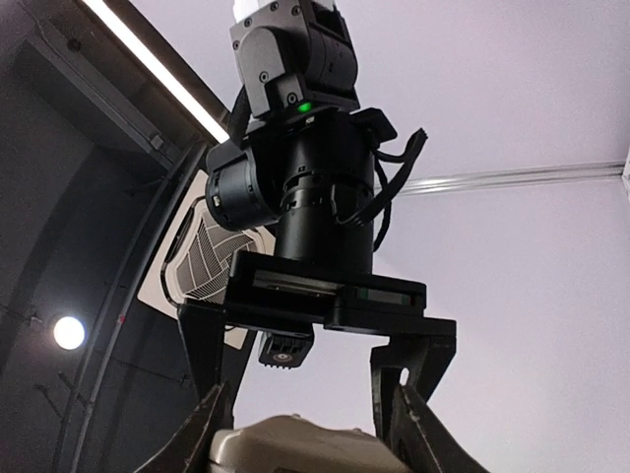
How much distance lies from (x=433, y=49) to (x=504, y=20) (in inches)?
5.79

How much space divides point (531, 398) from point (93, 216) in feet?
9.12

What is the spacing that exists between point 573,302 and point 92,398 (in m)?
2.06

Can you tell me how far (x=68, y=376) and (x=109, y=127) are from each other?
6.116 ft

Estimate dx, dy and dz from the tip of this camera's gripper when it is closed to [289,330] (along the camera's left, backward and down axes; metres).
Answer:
(0.013, -0.089, 0.003)

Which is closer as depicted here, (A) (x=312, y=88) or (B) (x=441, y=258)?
(A) (x=312, y=88)

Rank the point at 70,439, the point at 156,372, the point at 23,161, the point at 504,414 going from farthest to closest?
the point at 156,372
the point at 23,161
the point at 70,439
the point at 504,414

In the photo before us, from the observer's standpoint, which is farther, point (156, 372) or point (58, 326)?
point (156, 372)

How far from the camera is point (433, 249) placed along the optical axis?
30.20 inches

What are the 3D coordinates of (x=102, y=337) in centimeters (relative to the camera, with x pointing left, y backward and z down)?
(138.4, -185.5, 69.8)

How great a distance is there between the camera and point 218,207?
23.8 cm

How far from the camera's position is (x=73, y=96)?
1.79 m

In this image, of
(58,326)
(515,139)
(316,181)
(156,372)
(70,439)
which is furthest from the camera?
(156,372)

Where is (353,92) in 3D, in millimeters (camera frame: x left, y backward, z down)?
(-30, -224, -99)

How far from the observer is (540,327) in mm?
539

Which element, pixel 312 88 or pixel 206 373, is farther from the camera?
pixel 312 88

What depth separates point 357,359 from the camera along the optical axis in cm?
71.3

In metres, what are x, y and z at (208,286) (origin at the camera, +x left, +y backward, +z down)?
(0.691, -2.145, 0.362)

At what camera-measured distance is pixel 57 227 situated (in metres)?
1.99

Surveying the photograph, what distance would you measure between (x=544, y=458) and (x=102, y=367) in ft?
6.37

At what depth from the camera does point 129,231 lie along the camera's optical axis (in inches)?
98.73

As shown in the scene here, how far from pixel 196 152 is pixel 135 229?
0.84 metres

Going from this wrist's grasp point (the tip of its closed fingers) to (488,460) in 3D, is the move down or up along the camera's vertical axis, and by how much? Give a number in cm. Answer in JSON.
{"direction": "down", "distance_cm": 36.9}

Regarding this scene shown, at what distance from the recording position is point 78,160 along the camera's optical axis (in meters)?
2.14

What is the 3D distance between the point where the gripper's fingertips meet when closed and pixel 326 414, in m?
0.68

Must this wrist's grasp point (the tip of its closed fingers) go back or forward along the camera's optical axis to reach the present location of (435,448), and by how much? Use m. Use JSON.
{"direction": "back", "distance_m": 0.035}

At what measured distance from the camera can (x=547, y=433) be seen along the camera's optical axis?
42.7cm
